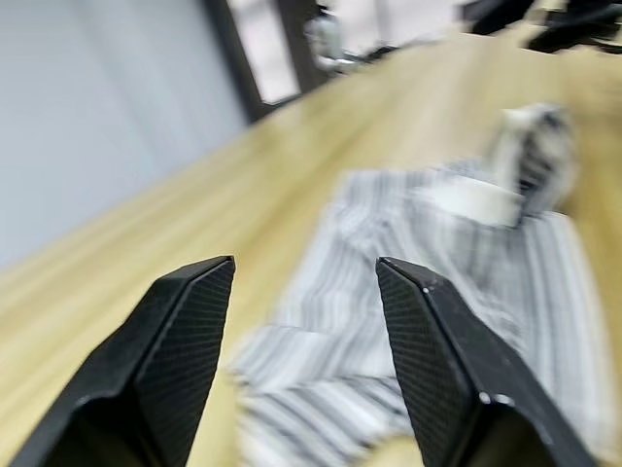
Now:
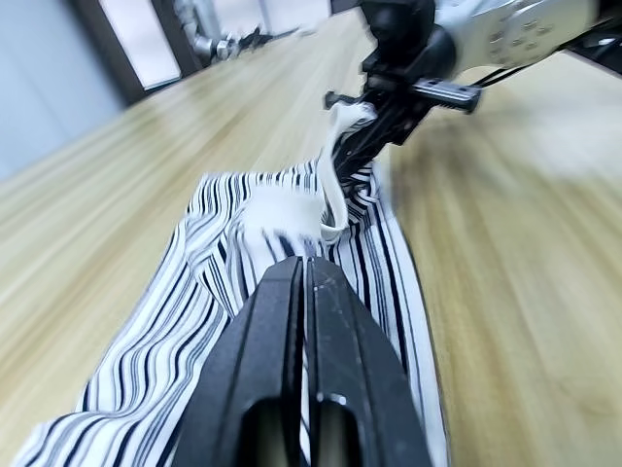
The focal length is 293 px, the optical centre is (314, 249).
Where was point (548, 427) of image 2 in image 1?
out of view
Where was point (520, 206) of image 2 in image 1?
out of view
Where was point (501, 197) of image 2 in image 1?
out of view
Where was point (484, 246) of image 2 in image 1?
out of view
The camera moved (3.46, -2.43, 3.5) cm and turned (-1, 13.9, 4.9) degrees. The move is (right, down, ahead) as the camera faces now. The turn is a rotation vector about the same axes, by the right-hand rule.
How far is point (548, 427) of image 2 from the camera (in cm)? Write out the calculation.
In image 1: out of view, so can't triangulate
Depth by eye: about 11.5 cm
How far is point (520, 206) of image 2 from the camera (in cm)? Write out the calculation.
In image 1: out of view, so can't triangulate
Depth by eye: about 21.5 cm
